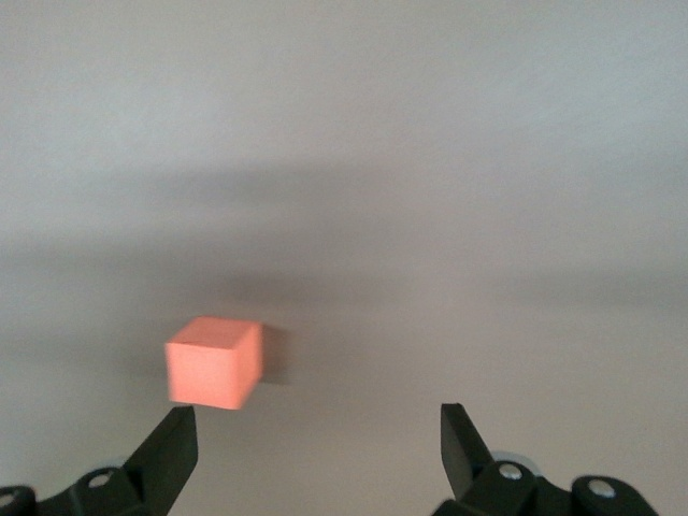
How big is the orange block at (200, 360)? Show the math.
Real span ≈ 9.3 cm
Edge pixels: (166, 357), (262, 367)
Apparent span = sqrt((262 - 166)^2 + (367 - 357)^2) = 97 px
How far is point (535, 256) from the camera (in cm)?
34.8
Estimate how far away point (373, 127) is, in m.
0.339
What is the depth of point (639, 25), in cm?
28.9
